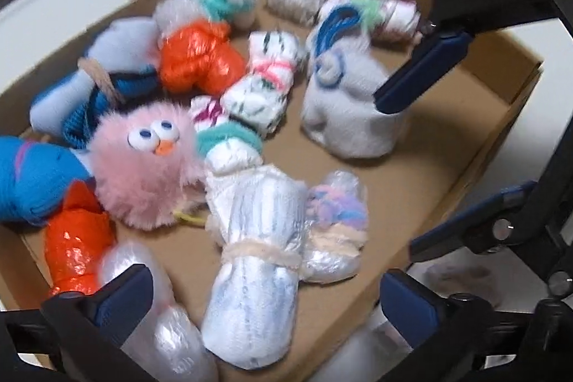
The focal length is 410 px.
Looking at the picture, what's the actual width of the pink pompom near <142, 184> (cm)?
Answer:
5
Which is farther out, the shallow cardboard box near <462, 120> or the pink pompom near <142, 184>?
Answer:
shallow cardboard box
